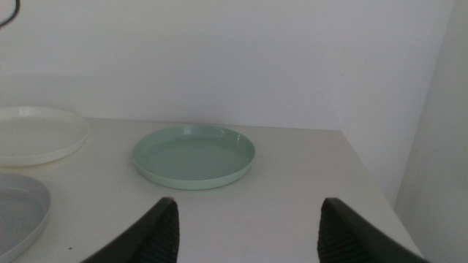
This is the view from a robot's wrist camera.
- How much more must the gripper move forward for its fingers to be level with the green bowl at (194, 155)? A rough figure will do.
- In the gripper's forward direction, the gap from the tips to the green bowl at (194, 155) measures 15 in.
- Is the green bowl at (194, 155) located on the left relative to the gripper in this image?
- yes
